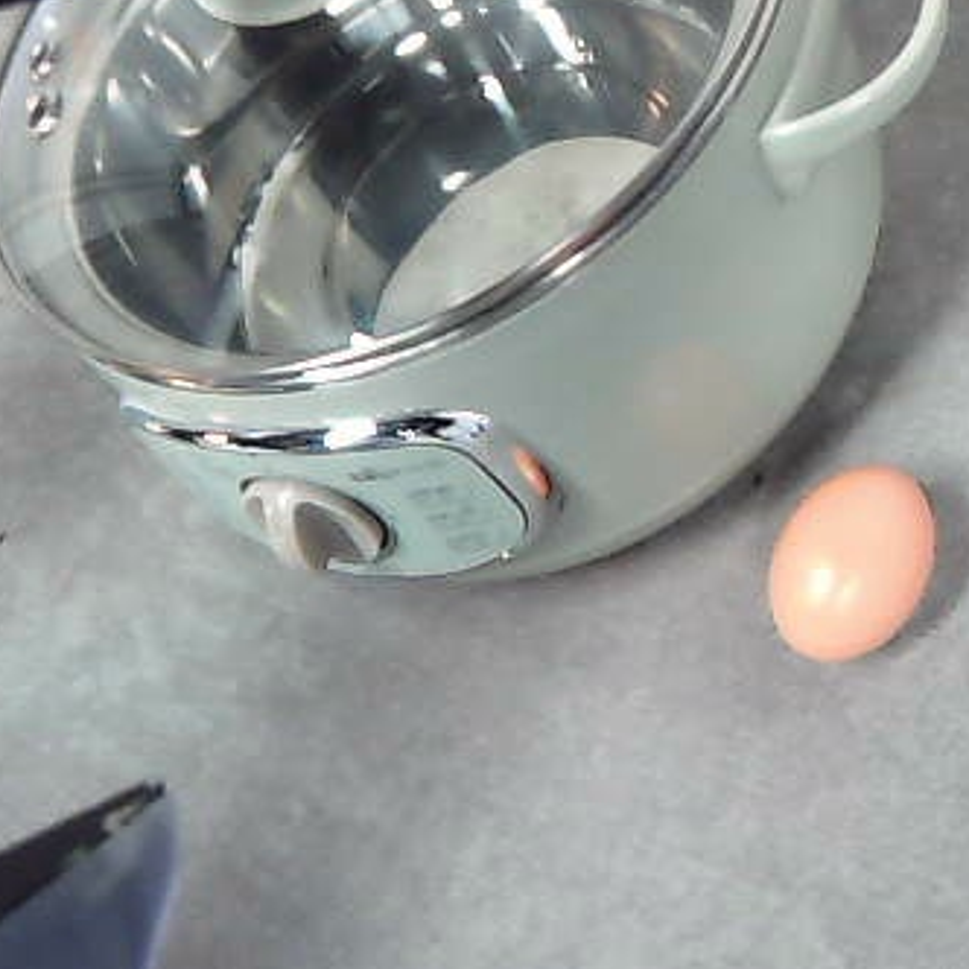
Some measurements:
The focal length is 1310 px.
<question>From the camera's view, compared with the egg, is the lid right or left?</question>
<answer>Left</answer>
<question>Given the lid, is the pot seen at <453, 264> left or right of it in the image?</question>
<answer>Right</answer>
<question>I'm curious, is the egg wider than 20 mm? True or false?</question>
<answer>True</answer>
<question>To be placed on the pot seen at <453, 264>, does the egg have to go down or up in the frame?</question>
<answer>Up</answer>
<question>The direction from the lid to the egg in the image: down or up?</question>
<answer>Down</answer>
